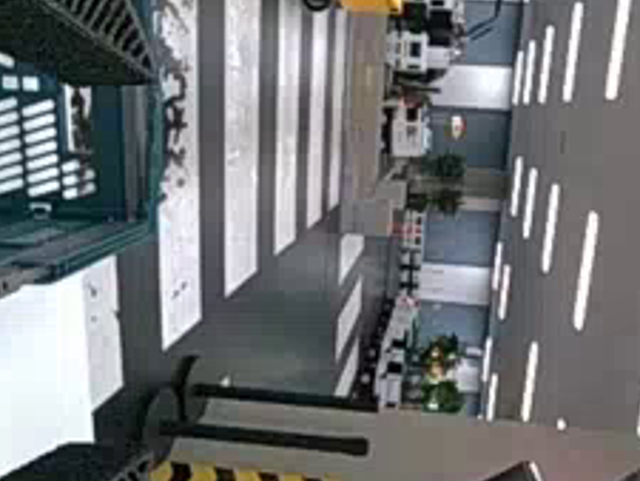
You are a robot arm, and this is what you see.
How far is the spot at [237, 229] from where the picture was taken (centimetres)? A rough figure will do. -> That's 341 cm.
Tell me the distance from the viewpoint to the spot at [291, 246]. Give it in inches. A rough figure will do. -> 181 in from the camera.
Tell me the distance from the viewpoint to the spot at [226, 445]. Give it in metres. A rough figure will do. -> It's about 2.71 m away.
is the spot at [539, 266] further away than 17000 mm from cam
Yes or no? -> No
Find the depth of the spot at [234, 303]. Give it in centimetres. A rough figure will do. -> 347 cm from the camera.
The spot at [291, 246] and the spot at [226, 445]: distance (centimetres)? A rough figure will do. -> I get 209 cm.
